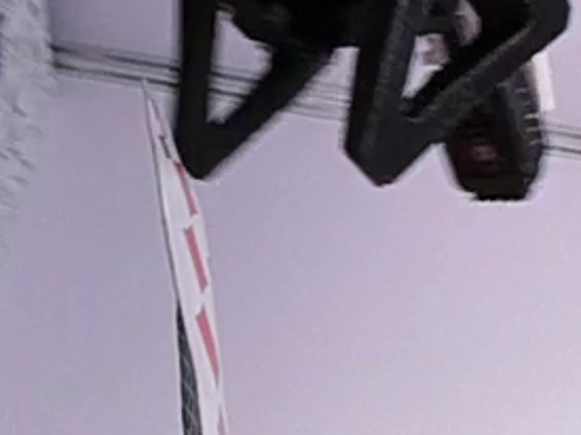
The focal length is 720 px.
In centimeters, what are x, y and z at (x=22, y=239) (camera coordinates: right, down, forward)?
(-28.7, 2.9, 74.0)

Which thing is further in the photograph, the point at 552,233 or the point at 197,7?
the point at 552,233

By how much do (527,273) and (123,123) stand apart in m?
0.515

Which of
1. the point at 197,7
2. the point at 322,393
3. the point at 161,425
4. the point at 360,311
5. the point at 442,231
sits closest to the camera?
the point at 197,7

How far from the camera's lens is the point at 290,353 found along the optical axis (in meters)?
0.734

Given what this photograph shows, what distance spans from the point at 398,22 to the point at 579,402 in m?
0.720

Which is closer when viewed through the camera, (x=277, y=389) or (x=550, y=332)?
(x=277, y=389)

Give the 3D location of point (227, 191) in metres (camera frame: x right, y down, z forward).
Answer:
(-0.072, -0.030, 0.821)

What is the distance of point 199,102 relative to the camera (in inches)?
8.05

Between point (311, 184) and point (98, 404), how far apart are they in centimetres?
35.2

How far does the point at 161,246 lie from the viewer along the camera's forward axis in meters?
0.772

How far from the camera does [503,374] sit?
2.493ft

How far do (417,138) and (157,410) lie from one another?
576 millimetres

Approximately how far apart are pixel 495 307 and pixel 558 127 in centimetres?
28.0

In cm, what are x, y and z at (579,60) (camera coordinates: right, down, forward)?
(35.9, -18.2, 82.4)

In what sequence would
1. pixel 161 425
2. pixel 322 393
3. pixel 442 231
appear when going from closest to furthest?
pixel 161 425
pixel 322 393
pixel 442 231

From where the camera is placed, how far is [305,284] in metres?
0.779

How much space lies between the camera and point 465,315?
0.790 m

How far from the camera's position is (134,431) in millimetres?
663

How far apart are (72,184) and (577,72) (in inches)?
24.63

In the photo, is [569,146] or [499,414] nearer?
[499,414]

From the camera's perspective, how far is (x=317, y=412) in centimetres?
70.7

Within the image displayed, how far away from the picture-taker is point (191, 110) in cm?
20.4
